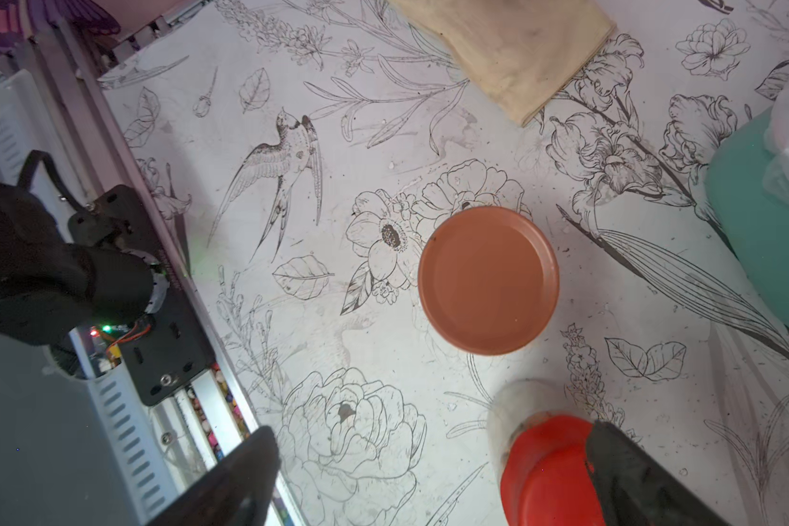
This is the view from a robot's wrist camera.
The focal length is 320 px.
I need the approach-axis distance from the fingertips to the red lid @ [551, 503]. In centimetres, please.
2.3
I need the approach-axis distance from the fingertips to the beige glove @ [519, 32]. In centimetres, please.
31.4
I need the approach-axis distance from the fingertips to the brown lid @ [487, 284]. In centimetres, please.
9.8
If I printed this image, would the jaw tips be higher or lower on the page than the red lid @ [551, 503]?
higher
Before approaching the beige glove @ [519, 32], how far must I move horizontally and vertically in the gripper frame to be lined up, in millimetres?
right by 81, then up by 135
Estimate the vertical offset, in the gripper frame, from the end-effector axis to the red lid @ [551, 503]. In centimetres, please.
down by 7.1
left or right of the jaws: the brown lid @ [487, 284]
right
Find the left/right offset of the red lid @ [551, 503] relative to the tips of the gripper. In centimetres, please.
right by 5.3
